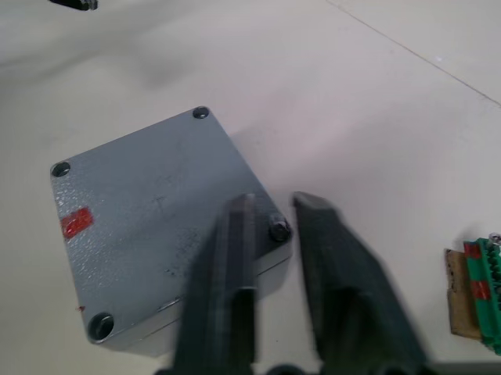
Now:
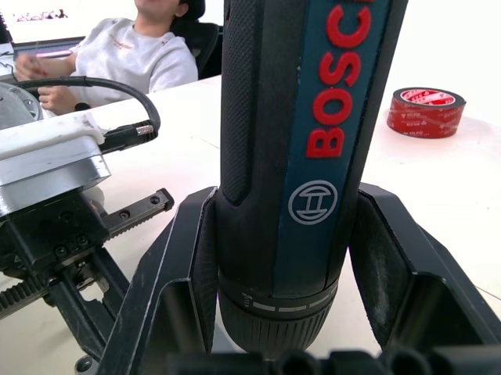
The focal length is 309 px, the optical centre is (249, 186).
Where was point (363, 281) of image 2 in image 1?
on the gripper
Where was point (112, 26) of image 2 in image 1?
out of view
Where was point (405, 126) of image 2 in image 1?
out of view
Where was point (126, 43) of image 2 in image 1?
out of view
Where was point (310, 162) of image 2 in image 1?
moved
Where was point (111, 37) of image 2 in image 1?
out of view
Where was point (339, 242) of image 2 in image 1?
on the gripper
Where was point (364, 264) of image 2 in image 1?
on the gripper
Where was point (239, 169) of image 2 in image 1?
moved
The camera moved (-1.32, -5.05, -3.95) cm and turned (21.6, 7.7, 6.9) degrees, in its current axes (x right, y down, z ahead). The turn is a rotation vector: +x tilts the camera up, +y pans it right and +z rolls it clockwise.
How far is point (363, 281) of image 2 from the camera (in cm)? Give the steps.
Match in image 1: it moves with the camera, so can't triangulate
Estimated depth ≈ 7.7 cm
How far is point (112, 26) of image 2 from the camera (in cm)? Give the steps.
Match in image 1: out of view, so can't triangulate
Estimated depth ≈ 107.3 cm
